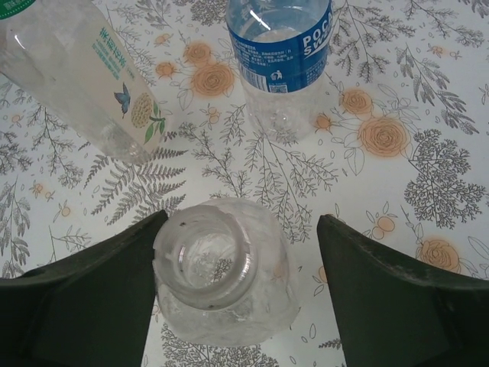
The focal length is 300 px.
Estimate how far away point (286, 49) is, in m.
0.17
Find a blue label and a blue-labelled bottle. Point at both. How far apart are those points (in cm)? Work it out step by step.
Blue label: at (284, 66), depth ≈ 18.1 cm
Blue-labelled bottle: at (279, 36), depth ≈ 16.6 cm
Difference across the image ≈ 1.3 cm
Depth difference = 18.1 - 16.6 = 1.5 cm
Total distance = sqrt(difference across the image^2 + depth difference^2) = sqrt(1.3^2 + 1.5^2) = 2.0 cm
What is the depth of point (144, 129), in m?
0.25
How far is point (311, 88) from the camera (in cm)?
20.8
